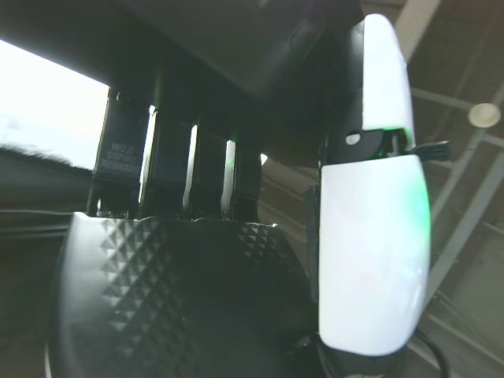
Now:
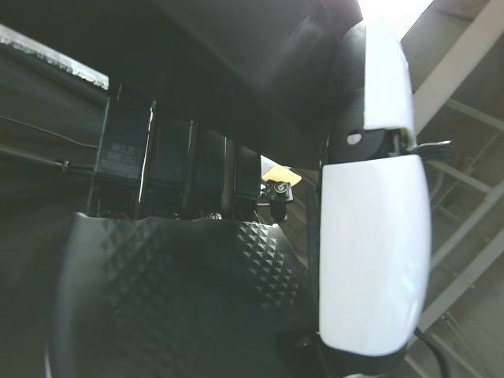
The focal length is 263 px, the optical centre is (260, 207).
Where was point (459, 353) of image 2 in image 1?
[458, 329]
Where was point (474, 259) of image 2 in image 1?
[453, 234]
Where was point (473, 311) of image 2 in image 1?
[462, 284]
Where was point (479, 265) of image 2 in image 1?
[459, 239]
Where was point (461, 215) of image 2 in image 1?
[432, 193]
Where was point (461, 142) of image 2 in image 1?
[420, 122]
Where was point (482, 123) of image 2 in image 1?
[433, 101]
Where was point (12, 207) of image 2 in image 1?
out of view
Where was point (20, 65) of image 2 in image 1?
out of view
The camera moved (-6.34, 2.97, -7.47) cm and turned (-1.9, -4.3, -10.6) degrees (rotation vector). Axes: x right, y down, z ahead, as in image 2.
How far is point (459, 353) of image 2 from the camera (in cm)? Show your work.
Match in image 1: (458, 329)
Lens distortion: too large to triangulate
Estimated depth ≈ 223.8 cm
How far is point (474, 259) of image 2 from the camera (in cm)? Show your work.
Match in image 1: (453, 234)
Lens distortion: too large to triangulate
Estimated depth ≈ 205.7 cm
